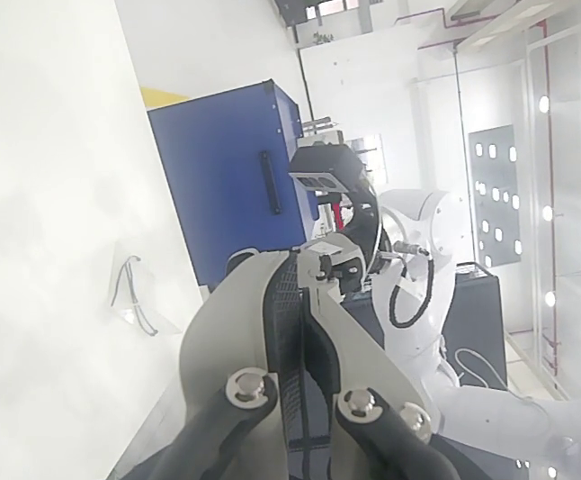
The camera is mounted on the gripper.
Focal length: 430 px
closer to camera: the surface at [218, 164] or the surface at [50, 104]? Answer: The surface at [50, 104]
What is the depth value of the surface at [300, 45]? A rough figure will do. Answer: Approximately 22 feet
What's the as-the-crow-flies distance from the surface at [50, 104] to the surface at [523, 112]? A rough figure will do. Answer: Approximately 23 feet
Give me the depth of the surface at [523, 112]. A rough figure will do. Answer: Approximately 21 feet
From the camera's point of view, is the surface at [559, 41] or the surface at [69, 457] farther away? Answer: The surface at [559, 41]
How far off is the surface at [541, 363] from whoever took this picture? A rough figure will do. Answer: Approximately 20 feet
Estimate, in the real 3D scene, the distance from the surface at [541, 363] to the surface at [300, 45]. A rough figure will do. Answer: Approximately 20 feet
